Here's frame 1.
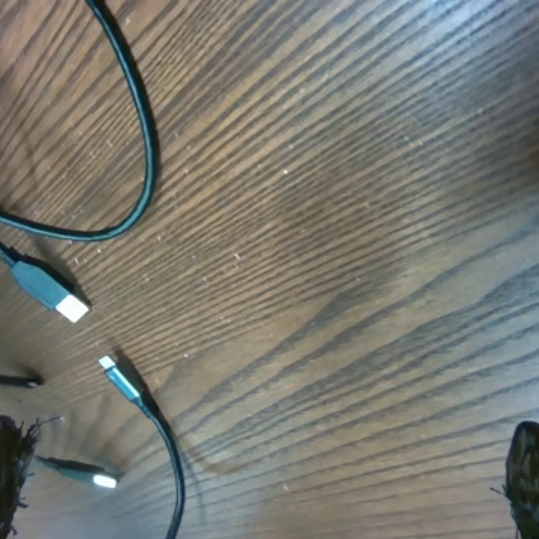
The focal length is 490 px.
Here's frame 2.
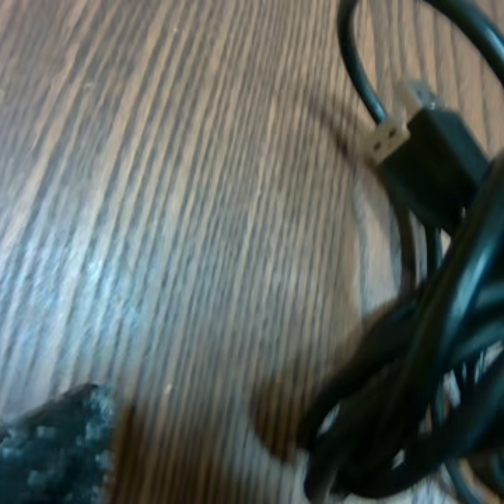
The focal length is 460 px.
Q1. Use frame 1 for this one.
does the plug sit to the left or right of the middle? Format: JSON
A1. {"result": "left"}

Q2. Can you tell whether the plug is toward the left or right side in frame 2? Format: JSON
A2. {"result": "right"}

